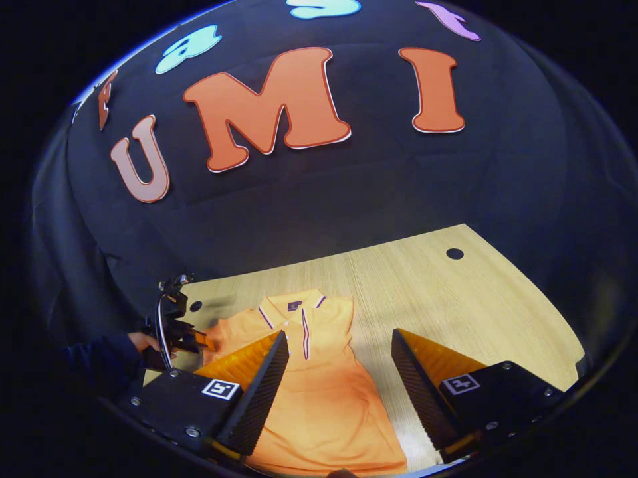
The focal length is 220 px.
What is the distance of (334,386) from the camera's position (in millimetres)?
300

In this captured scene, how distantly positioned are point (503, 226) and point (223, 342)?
1069 millimetres

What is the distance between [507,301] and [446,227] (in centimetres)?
37.5

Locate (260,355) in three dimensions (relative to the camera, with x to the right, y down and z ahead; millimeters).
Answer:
(-38, 82, 111)

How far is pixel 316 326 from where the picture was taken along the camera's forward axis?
1.468 feet

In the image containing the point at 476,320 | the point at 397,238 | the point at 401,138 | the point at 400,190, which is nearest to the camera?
the point at 476,320

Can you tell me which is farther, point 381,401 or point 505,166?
point 505,166

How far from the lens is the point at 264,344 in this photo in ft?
0.414

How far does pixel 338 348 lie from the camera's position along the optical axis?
38.3cm

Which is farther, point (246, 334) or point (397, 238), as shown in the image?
point (397, 238)

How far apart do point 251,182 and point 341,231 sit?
11.86 inches

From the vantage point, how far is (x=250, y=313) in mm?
520

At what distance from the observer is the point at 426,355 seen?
3.73 inches

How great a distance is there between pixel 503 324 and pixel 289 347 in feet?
1.571

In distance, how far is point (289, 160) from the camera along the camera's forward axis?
1.566ft

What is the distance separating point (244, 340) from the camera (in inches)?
17.27

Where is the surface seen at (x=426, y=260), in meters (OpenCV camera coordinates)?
(0.308, 0.069, 0.556)
